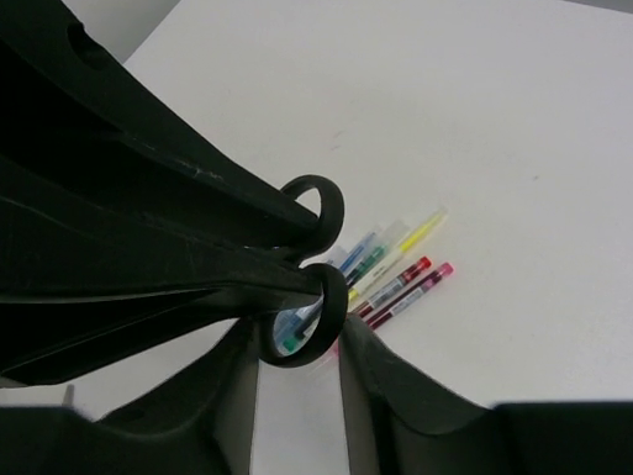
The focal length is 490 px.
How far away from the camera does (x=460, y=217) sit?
0.392 metres

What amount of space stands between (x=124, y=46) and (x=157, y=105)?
720mm

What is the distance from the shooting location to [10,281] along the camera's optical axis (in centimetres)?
6.3

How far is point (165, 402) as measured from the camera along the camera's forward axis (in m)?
0.079

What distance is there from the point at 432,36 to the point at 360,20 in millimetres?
87

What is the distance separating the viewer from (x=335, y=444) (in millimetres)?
343

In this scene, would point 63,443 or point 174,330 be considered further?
point 174,330

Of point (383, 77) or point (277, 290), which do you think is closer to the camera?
point (277, 290)

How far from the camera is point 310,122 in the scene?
48.8cm

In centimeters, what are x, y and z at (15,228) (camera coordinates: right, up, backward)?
(-4.2, 0.1, -6.6)

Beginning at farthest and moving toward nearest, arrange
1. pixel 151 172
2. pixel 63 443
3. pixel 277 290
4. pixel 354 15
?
pixel 354 15 > pixel 277 290 > pixel 151 172 > pixel 63 443

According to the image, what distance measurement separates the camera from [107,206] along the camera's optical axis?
11.0 cm

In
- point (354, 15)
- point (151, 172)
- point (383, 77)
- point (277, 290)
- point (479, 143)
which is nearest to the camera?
point (151, 172)

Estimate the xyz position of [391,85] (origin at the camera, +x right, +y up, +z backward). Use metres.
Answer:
(0.073, 0.147, -0.477)

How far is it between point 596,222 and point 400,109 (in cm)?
19.6

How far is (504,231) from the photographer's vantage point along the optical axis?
376mm

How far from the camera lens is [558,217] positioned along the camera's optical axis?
0.368 metres

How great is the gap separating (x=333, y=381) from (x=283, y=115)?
277mm

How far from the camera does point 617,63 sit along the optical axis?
411 millimetres

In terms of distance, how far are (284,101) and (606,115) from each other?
0.967 feet

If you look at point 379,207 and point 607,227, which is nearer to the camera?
point 607,227

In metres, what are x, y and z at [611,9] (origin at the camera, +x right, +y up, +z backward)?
(0.265, 0.205, -0.443)

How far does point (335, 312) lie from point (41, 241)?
7.8 cm
